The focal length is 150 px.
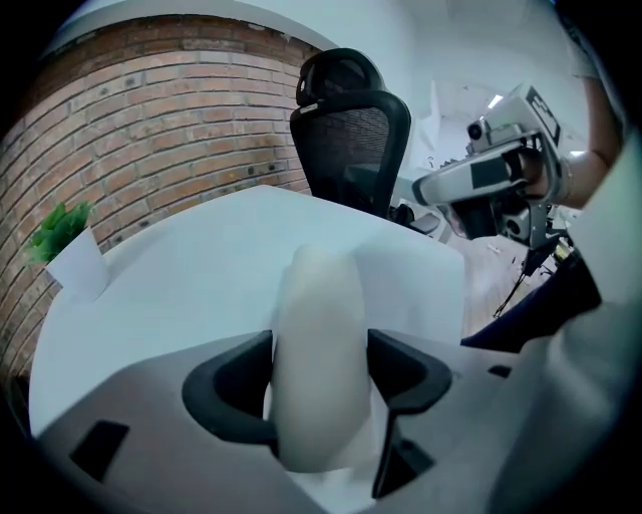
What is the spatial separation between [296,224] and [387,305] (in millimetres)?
196

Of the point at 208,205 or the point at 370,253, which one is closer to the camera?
the point at 370,253

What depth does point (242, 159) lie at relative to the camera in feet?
1.697

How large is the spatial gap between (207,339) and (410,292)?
202 mm

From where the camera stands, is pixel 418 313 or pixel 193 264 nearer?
pixel 418 313

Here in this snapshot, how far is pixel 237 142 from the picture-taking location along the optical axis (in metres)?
0.466

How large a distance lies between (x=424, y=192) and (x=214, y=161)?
2.172 feet

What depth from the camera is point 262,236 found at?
9.05 inches

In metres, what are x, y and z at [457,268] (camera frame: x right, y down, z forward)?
(0.199, 0.018, 0.177)

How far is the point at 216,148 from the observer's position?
1.374 feet

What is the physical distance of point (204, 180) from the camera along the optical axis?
44.2 centimetres

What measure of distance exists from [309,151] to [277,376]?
0.658 meters

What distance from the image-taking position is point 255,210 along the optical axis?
0.316 metres

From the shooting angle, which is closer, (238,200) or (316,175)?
(238,200)

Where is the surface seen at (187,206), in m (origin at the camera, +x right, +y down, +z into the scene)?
(-0.493, -0.183, 0.432)

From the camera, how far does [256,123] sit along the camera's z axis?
48.0cm

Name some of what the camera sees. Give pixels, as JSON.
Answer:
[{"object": "brick wall", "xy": [150, 132]}, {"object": "black mesh office chair", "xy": [351, 132]}, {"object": "white counter", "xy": [181, 292]}]

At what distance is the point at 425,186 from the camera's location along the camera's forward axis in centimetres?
9.2
